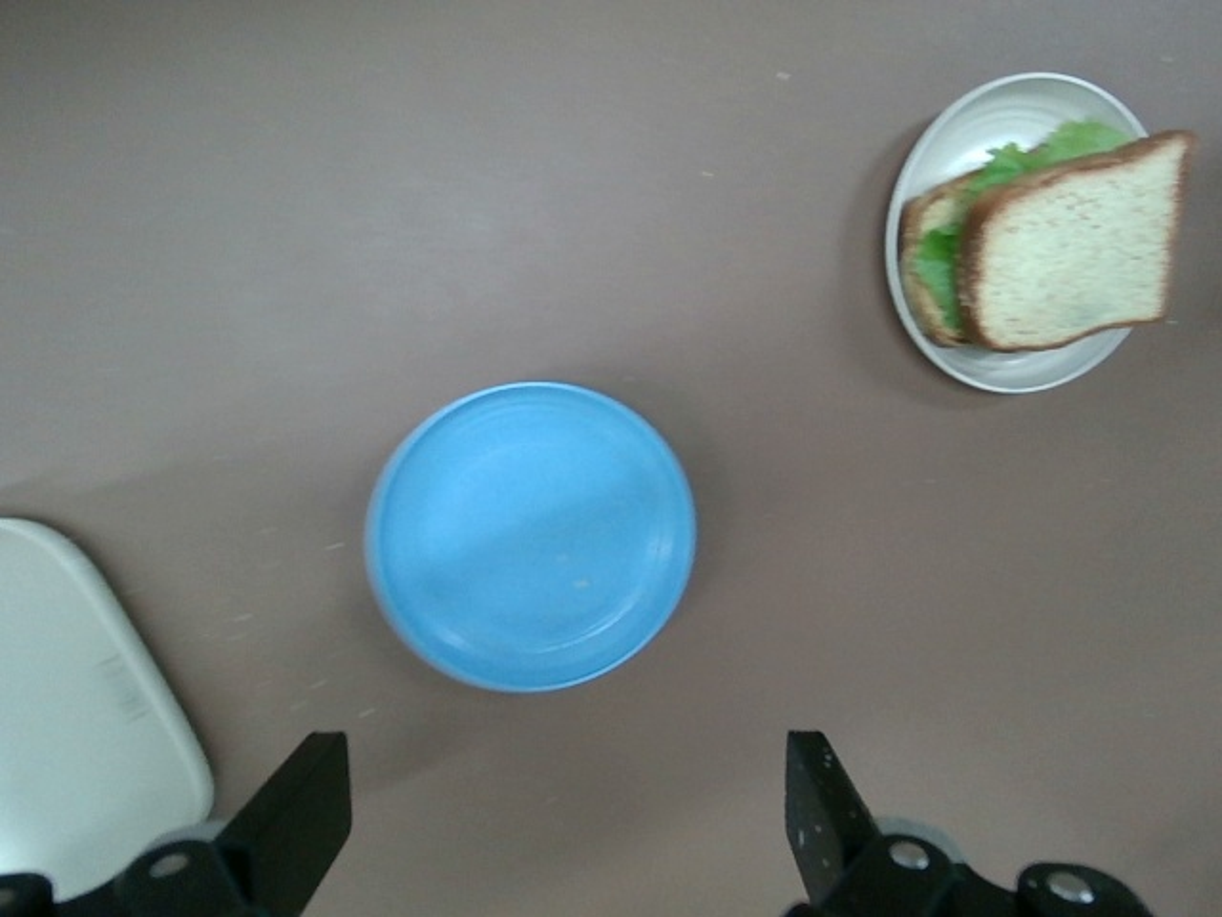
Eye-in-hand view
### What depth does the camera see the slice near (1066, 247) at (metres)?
That's 0.437 metres.

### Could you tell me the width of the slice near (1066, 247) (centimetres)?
Roughly 13.7 centimetres.

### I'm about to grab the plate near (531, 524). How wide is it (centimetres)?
Looks like 20.1 centimetres.

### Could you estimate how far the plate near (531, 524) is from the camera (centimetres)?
About 47.5 centimetres from the camera.

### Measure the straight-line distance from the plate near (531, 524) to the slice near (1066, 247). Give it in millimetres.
Close to 365 millimetres.

